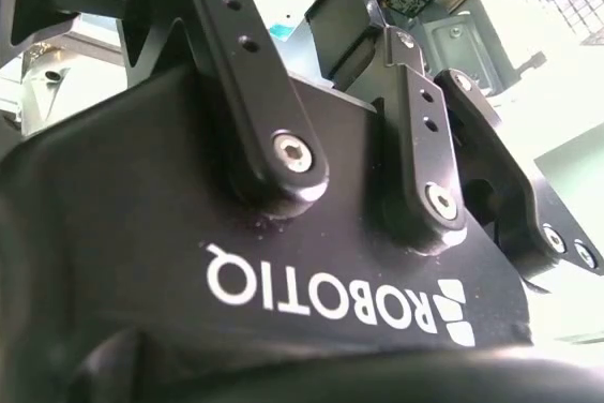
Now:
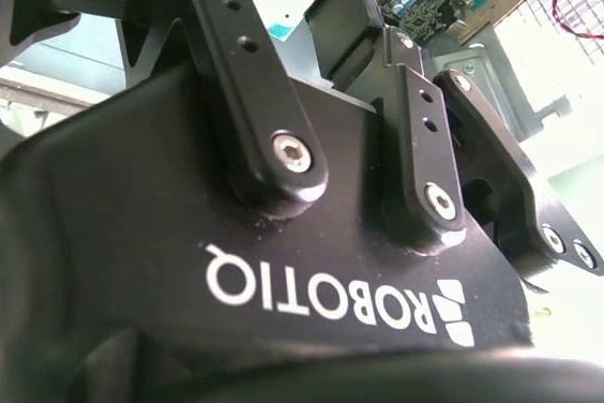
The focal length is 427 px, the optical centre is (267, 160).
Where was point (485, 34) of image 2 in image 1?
[471, 2]
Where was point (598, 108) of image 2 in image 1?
[569, 57]
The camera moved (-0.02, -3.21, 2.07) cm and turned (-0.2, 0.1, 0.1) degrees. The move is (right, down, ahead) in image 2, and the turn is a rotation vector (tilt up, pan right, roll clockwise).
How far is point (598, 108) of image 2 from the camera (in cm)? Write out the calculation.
Match in image 1: (569, 57)
Lens distortion: too large to triangulate
Depth ≈ 21.1 cm
